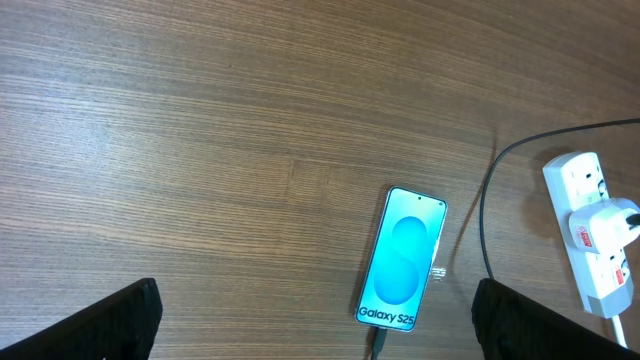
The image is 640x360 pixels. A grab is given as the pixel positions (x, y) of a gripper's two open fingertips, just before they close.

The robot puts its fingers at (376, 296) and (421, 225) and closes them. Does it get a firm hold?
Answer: No

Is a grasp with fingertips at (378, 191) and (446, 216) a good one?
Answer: No

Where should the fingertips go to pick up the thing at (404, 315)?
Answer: [[361, 251], [434, 268]]

